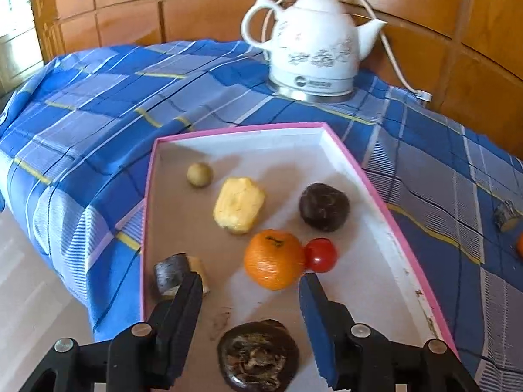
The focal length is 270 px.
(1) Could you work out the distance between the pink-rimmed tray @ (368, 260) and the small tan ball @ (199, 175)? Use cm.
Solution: 16.2 centimetres
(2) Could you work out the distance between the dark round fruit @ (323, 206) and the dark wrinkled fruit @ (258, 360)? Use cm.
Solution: 12.5 centimetres
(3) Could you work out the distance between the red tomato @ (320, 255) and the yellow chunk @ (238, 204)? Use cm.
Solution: 7.2 centimetres
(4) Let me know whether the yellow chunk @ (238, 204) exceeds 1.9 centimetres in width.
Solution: yes
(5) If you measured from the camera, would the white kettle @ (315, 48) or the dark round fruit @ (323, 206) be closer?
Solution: the dark round fruit
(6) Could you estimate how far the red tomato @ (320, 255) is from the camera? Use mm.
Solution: 179 millimetres
